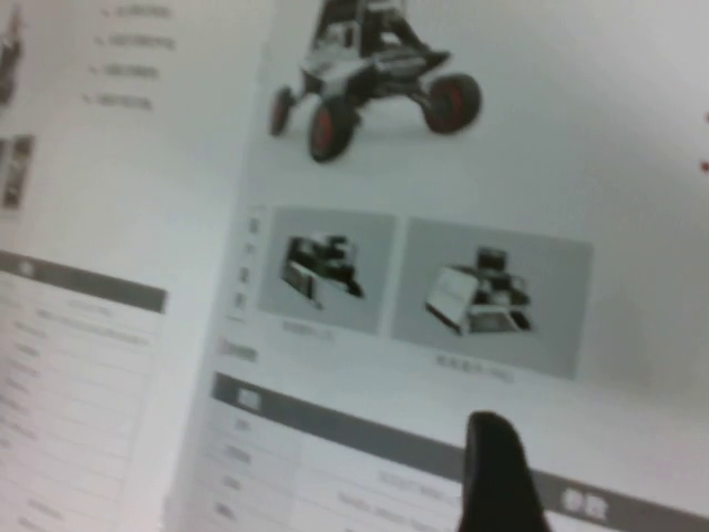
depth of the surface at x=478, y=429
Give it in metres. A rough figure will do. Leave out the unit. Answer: 0.11
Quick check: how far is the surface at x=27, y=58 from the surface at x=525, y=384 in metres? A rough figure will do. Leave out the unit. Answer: 0.22
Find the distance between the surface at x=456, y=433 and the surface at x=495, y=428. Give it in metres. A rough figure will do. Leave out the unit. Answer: 0.05
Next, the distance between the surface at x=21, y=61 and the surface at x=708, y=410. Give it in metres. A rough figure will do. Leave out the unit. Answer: 0.26
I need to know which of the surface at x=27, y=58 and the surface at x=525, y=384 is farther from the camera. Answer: surface at x=27, y=58
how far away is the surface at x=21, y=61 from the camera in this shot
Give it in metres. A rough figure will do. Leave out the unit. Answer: 0.26
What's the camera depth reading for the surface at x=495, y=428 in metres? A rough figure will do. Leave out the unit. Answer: 0.11
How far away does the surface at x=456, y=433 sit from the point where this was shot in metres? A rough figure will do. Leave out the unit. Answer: 0.15
